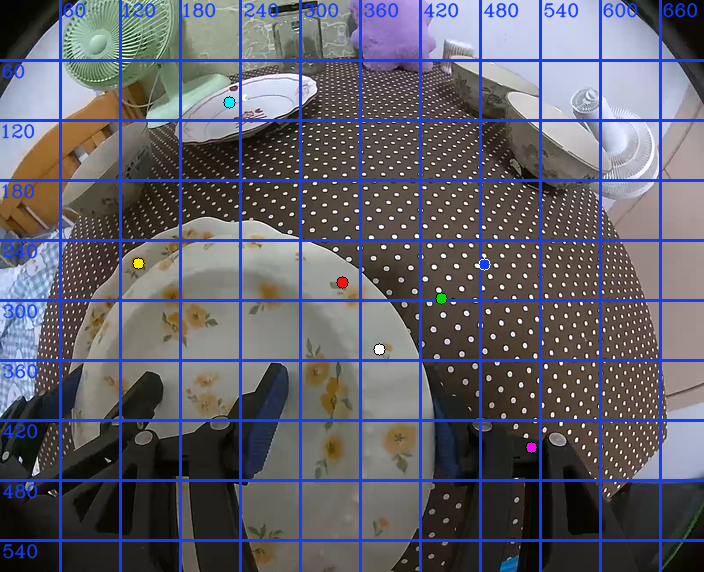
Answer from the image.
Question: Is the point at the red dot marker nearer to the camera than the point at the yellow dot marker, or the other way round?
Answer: the point at the red dot marker

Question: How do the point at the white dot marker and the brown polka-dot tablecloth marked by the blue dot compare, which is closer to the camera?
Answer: the point at the white dot marker

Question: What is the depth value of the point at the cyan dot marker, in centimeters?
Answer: 26.6 centimeters

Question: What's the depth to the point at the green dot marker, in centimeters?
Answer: 16.5 centimeters

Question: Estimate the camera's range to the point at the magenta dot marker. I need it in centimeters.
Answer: 6.1 centimeters

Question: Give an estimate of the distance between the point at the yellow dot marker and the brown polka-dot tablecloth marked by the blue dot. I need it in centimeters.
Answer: 24.5 centimeters

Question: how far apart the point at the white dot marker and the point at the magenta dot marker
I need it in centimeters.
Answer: 6.6 centimeters

